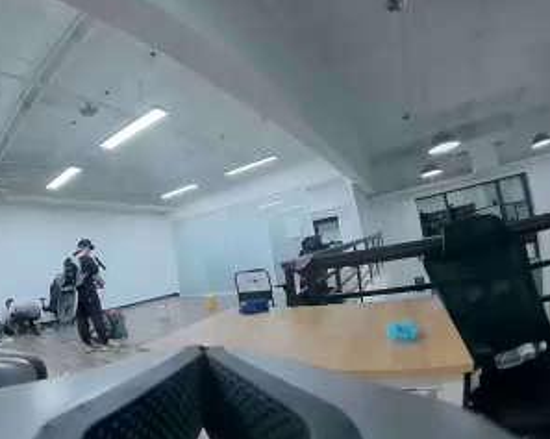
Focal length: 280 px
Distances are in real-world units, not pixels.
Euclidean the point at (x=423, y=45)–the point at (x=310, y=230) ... 4.2 m
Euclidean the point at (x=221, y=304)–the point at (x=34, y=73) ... 5.3 m
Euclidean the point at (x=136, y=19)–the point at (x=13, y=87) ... 3.0 m
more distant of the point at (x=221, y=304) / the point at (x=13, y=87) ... the point at (x=221, y=304)
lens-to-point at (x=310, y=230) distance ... 6.5 m
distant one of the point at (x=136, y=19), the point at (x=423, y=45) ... the point at (x=423, y=45)
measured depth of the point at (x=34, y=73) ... 2.2 m
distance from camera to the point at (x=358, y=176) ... 5.5 m
